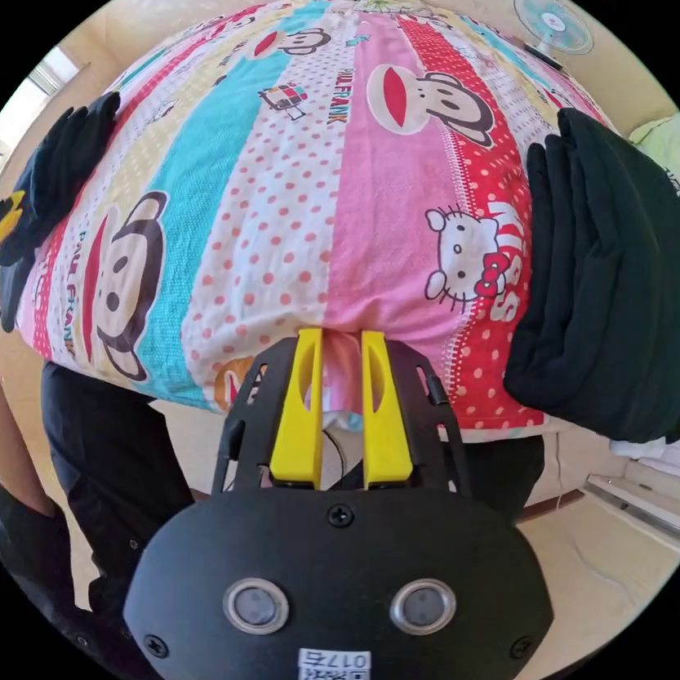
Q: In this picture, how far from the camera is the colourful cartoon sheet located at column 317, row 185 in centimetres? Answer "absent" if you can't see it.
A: 21.4 cm.
